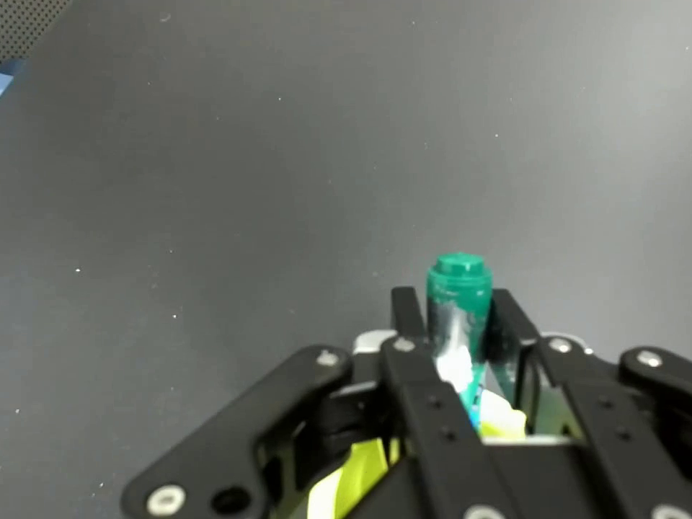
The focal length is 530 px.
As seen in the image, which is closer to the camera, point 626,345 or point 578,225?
point 626,345

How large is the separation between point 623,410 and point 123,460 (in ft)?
0.857

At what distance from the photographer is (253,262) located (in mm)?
318

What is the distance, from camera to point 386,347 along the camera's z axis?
0.124 meters

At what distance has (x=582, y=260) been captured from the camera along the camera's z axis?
0.299m

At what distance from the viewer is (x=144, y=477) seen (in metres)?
0.085

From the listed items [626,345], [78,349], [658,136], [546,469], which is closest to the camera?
[546,469]

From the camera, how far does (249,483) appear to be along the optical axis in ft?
0.284

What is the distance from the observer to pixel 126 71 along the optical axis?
39.0cm

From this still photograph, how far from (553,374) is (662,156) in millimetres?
270

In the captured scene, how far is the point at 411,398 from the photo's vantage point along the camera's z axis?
0.098 m

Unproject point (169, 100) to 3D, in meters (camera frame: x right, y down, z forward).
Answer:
(-0.124, -0.112, 0.375)

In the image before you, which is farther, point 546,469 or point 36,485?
point 36,485

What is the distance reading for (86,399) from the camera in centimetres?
29.4

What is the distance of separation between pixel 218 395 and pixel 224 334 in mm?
34

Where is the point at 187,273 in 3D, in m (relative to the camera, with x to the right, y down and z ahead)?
(-0.095, 0.008, 0.320)

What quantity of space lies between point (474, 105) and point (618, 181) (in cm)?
10.2

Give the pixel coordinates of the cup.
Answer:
(360, 476)
